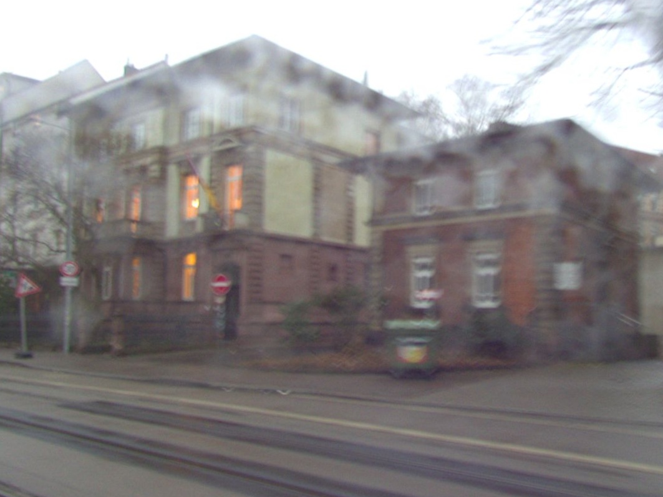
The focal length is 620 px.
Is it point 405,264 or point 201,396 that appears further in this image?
point 405,264

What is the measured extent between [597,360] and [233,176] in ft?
58.6

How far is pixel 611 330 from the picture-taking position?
18474 mm

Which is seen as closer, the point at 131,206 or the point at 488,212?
the point at 488,212

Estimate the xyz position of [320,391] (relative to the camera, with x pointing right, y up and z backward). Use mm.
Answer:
(-233, -3012, -13398)

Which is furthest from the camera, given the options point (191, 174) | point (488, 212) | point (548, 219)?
point (191, 174)

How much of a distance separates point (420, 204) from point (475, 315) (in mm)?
6315

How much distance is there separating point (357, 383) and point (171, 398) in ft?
14.6

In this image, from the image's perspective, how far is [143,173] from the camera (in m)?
33.4

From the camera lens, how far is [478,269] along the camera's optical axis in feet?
68.5

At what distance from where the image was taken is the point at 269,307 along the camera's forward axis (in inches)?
1107

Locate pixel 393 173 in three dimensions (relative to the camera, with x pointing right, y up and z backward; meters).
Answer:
(2.37, 2.75, -23.51)

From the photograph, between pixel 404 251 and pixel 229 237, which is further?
pixel 229 237

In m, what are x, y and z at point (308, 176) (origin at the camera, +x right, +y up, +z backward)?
(-1.05, 3.36, -30.48)

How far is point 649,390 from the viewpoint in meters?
12.2

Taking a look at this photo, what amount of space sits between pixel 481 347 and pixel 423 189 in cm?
736

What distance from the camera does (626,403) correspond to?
1084 cm

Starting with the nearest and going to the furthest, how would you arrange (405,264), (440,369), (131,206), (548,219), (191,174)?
(440,369), (548,219), (405,264), (191,174), (131,206)

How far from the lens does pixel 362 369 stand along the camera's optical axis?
16245 mm

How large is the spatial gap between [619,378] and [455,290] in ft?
25.5

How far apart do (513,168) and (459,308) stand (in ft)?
16.2

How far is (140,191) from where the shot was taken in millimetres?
28924

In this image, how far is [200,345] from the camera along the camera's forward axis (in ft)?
94.5
